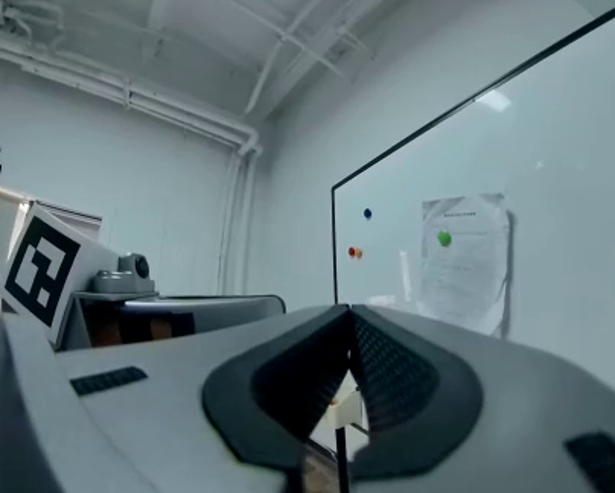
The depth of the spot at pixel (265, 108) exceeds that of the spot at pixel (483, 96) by 194 centimeters.
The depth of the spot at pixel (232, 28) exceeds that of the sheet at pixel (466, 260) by 114 centimeters.
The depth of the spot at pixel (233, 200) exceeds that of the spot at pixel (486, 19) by 163 centimeters.
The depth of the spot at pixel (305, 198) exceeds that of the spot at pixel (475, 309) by 146 centimeters.
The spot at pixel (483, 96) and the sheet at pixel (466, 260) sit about 37 centimeters from each other.
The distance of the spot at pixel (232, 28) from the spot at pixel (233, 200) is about 169 centimeters.
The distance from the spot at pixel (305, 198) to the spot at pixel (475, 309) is 159 centimeters.
